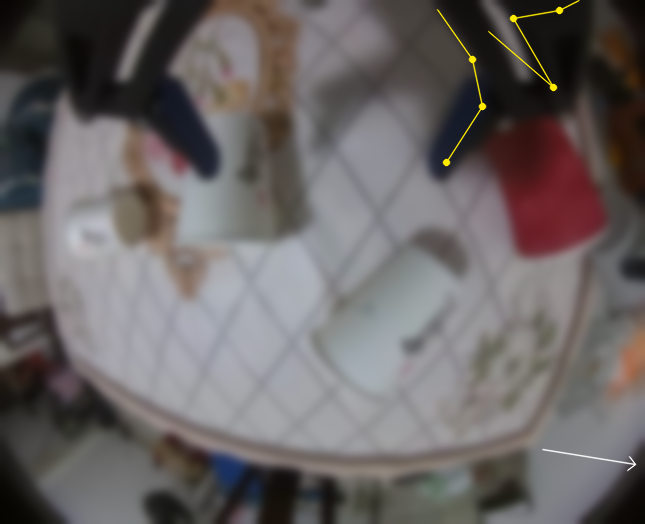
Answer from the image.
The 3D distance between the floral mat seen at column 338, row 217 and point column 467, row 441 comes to 12.3 inches.
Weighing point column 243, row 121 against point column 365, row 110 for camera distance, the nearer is point column 243, row 121.
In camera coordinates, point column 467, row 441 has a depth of 7.9 inches.
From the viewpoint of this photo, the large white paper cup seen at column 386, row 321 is 5.2 inches away.
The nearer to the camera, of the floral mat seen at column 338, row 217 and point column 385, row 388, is point column 385, row 388.
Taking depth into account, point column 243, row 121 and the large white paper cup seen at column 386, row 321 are 6.1 inches apart.
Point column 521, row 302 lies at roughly 6.9 inches from the camera.
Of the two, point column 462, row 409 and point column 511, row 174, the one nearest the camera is point column 511, row 174.
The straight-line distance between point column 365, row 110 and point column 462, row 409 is 12.1 inches.
